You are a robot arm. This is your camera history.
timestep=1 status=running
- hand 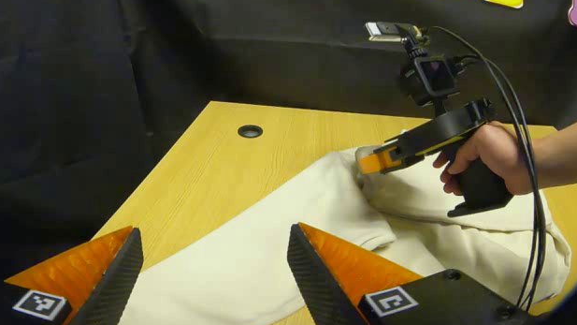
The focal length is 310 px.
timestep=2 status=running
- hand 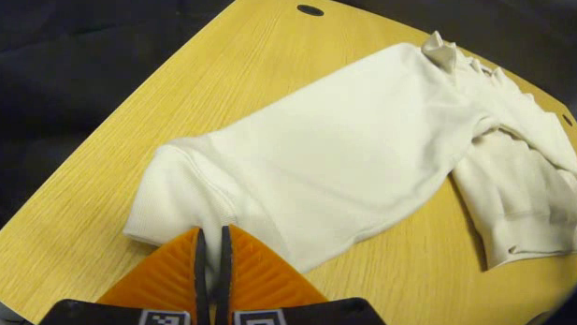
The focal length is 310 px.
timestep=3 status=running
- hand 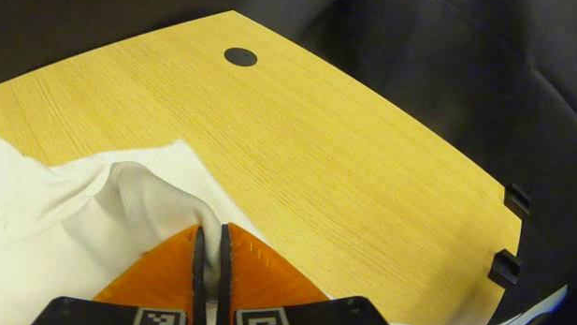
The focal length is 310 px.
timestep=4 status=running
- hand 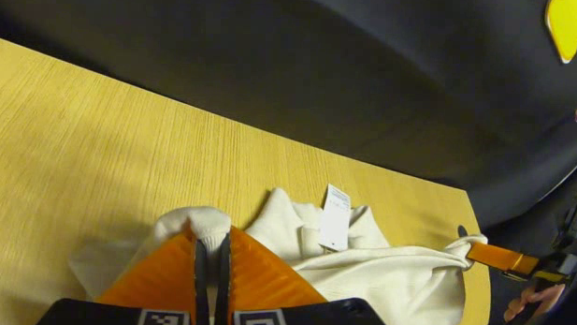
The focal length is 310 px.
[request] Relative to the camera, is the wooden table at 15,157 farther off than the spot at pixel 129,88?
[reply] No.
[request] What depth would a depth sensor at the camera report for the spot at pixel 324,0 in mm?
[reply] 211mm.
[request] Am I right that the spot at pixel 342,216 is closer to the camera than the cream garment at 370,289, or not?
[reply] No.
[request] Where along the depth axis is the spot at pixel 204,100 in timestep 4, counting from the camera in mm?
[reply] 299mm.
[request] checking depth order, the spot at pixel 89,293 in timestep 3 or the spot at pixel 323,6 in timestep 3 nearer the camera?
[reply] The spot at pixel 89,293 in timestep 3.
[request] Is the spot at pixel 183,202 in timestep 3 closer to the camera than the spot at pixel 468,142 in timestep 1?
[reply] Yes.
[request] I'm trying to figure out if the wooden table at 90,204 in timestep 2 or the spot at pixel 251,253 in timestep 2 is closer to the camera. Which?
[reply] The spot at pixel 251,253 in timestep 2.
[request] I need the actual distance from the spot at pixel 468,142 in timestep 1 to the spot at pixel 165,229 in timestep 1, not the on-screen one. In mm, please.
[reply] 380mm.
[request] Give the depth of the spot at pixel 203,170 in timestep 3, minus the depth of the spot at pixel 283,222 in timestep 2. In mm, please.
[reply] 83mm.
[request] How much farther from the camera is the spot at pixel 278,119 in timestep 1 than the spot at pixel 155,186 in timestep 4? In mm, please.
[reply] 446mm.
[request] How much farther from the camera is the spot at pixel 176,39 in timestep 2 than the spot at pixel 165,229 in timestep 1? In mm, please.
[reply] 312mm.
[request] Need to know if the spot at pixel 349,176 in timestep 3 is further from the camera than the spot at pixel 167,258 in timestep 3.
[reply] Yes.
